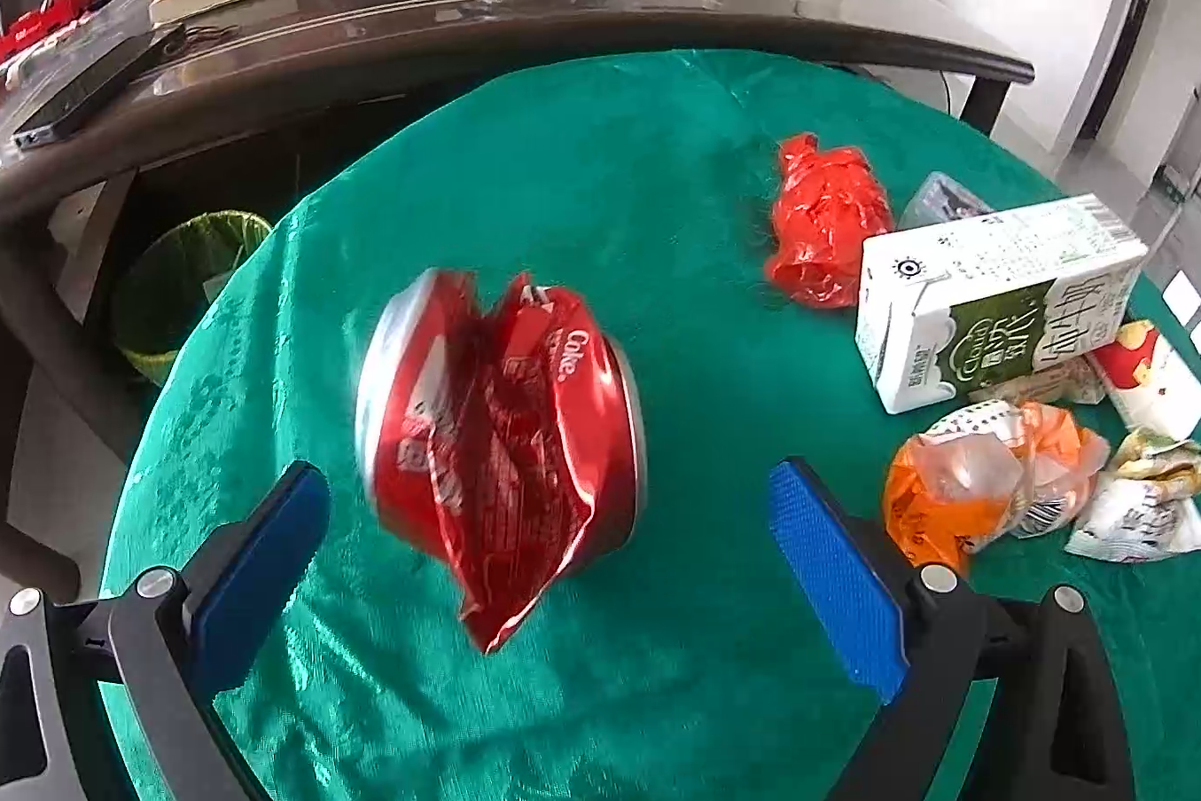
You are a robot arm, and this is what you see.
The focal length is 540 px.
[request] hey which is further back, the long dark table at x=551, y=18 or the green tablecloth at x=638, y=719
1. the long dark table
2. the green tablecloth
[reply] 1.
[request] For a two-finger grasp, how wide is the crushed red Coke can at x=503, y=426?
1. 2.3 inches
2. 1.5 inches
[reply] 1.
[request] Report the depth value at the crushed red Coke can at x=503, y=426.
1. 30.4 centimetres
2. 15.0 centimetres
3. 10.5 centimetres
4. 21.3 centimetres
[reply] 3.
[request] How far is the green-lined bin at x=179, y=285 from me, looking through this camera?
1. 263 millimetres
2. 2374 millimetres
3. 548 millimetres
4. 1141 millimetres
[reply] 3.
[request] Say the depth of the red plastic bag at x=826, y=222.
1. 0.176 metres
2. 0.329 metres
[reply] 1.
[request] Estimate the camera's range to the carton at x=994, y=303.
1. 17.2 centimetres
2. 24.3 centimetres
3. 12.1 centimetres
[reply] 3.
